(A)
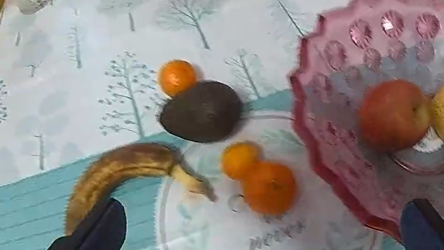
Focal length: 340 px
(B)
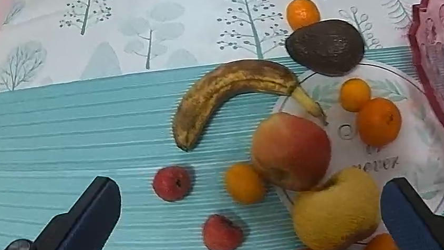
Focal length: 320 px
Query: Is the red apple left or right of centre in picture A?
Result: right
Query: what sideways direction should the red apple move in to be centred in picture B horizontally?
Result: left
